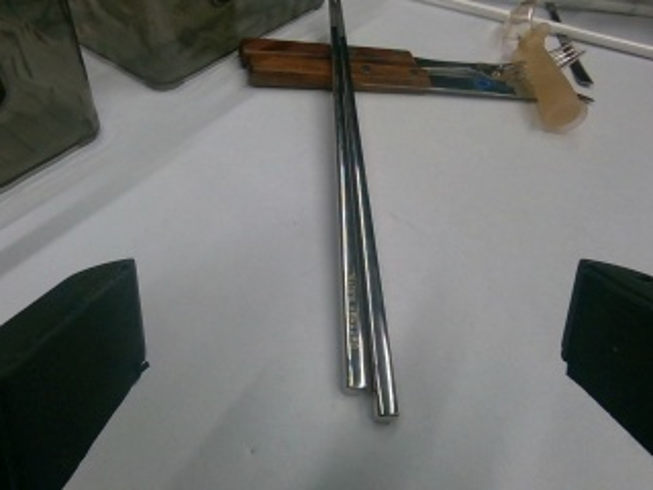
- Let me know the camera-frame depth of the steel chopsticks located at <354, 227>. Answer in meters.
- Approx. 0.171 meters.
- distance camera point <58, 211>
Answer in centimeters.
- Approx. 16.2 centimeters.
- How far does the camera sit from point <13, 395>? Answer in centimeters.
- Approx. 5.3 centimeters.
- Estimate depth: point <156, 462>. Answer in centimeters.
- Approx. 11.7 centimeters.
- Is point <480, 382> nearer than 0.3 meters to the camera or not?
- Yes.
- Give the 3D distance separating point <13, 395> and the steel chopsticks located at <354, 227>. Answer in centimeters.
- Approx. 13.0 centimeters.
